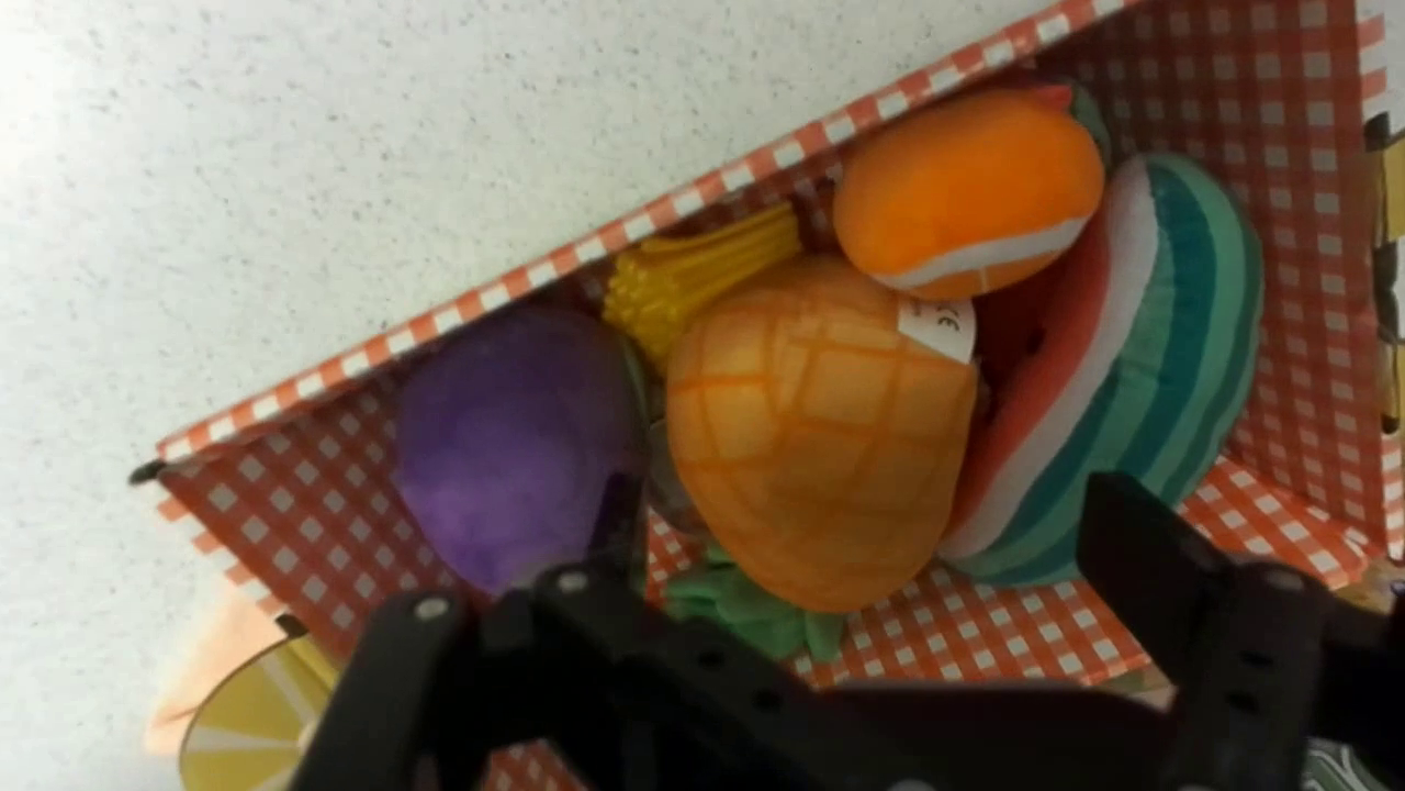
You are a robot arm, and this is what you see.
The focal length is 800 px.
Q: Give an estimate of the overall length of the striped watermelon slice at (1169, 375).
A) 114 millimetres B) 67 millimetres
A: A) 114 millimetres
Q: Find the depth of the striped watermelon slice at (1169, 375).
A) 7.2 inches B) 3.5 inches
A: A) 7.2 inches
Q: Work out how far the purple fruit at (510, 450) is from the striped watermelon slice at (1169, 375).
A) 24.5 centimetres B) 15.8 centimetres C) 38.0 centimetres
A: B) 15.8 centimetres
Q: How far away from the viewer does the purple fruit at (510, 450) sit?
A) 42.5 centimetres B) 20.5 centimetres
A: B) 20.5 centimetres
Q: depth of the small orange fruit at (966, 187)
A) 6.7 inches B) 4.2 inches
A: A) 6.7 inches
